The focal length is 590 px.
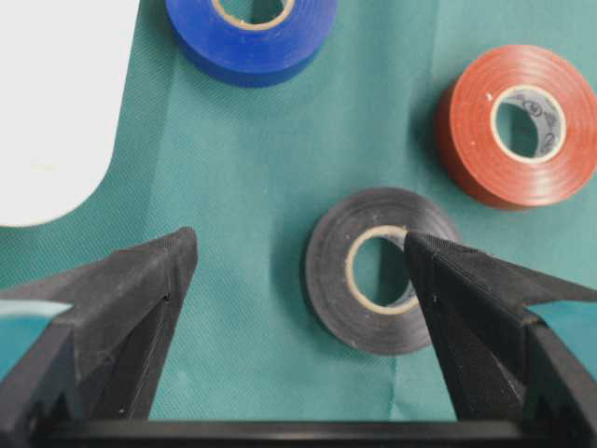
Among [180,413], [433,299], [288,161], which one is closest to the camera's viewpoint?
[433,299]

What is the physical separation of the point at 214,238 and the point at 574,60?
0.200 metres

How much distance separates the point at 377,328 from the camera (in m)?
0.242

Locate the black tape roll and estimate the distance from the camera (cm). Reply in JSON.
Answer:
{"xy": [384, 269], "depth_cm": 26.4}

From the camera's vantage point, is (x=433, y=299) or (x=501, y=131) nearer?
(x=433, y=299)

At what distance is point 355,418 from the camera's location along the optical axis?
0.252 metres

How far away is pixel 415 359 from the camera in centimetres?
26.0

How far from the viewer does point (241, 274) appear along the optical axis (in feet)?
0.831

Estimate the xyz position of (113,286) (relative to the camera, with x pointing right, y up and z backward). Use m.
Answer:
(-0.032, -0.012, -0.109)

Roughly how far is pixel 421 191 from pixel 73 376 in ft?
0.685

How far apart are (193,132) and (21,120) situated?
71 millimetres

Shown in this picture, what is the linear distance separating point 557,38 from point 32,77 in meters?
0.249

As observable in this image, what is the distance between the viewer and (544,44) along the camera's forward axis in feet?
0.964

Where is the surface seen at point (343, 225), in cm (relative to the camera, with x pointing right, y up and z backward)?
(2.3, -0.2, -24.6)

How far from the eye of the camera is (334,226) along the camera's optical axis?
24.5cm

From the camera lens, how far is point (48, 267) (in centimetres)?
24.1

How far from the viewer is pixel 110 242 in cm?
24.6
